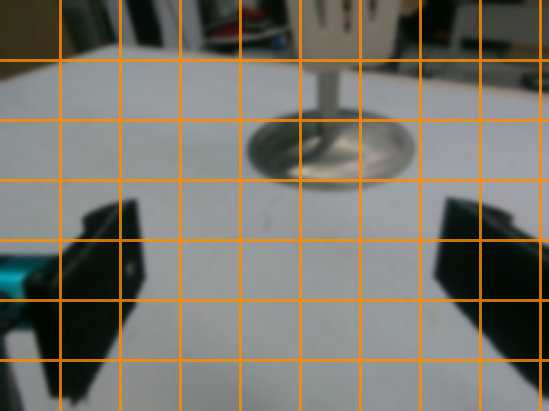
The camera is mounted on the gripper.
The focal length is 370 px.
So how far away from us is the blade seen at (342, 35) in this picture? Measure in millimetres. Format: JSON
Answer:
{"answer_mm": 282}
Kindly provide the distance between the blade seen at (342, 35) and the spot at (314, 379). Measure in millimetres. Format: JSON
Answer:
{"answer_mm": 237}
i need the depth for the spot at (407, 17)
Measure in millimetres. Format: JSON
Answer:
{"answer_mm": 2398}
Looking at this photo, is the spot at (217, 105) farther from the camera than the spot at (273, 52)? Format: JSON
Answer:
{"answer": false}
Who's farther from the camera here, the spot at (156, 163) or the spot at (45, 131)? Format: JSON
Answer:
{"answer": "spot at (45, 131)"}
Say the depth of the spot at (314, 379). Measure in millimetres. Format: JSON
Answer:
{"answer_mm": 173}
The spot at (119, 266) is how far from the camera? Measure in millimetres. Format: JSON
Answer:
{"answer_mm": 84}
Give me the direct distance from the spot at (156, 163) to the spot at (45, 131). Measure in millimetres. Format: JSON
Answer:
{"answer_mm": 189}
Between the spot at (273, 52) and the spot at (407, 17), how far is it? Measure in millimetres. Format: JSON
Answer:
{"answer_mm": 959}
